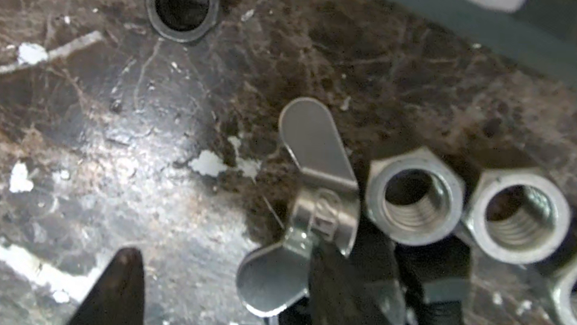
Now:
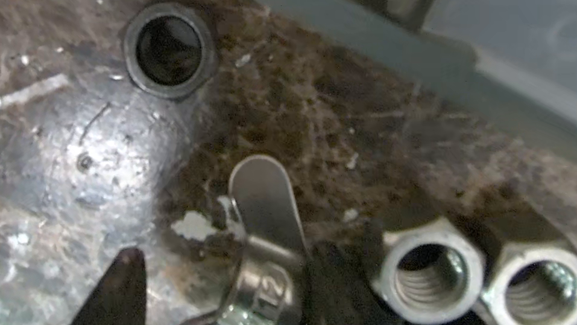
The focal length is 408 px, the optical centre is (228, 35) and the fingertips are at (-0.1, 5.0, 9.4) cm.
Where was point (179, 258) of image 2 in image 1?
[195, 192]
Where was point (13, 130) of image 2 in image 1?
[57, 79]
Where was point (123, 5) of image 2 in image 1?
out of view
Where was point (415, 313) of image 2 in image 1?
[402, 235]
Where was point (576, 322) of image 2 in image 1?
[554, 244]
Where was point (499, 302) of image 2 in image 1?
[479, 225]
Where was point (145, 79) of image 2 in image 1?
[162, 26]
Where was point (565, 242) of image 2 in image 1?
[542, 172]
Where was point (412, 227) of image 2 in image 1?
[395, 155]
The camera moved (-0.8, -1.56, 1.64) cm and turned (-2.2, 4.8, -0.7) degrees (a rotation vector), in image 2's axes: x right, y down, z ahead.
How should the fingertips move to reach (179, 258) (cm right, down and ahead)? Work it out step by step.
In image 1: (195, 192)
Lens distortion: small
With the camera's turn undone = (195, 192) rotated by (2.2, -4.8, 0.7) degrees = (159, 175)
Shift in y = 175 - 258 = -83 px
Pixels from centre = 175 - 35 = 140 px
Depth = (focal length * move down - pixels from centre * move ahead) / shift = (408 * (-1.56) - 140 * 1.64) / (-83) = (-636.48 - 229.6) / (-83) = -866.08 / (-83) = 10.4 cm
Right of the camera ~ -1.3 cm
Down from the camera ~ 5.3 cm
Offset = (right, down, depth) - fingertips = (-1.3, 5.3, 10.4) - (-0.1, 5.0, 9.4) = (-1.2, 0.3, 1.0) cm
Would the fingertips close on that exact spot? maybe
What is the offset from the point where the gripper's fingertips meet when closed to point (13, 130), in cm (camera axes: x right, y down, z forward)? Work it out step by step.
In image 1: (57, 79)
Lens distortion: small
With the camera's turn undone = (57, 79) rotated by (2.2, -4.8, 0.7) degrees = (15, 62)
Shift in y = 62 - 130 = -68 px
Pixels from centre = 62 - 35 = 27 px
Depth = (focal length * move down - pixels from centre * move ahead) / shift = (408 * (-1.56) - 27 * 1.64) / (-68) = (-636.48 - 44.28) / (-68) = -680.76 / (-68) = 10.0 cm
Right of the camera = (x - centre x) * depth / focal length = (13 - 228) * 10.0 / 408 = -5.3 cm
Down from the camera = (y - centre y) * depth / focal length = (130 - 35) * 10.0 / 408 = 2.3 cm
Offset = (right, down, depth) - fingertips = (-5.3, 2.3, 10.0) - (-0.1, 5.0, 9.4) = (-5.2, -2.7, 0.6) cm
Would the fingertips close on that exact spot? no
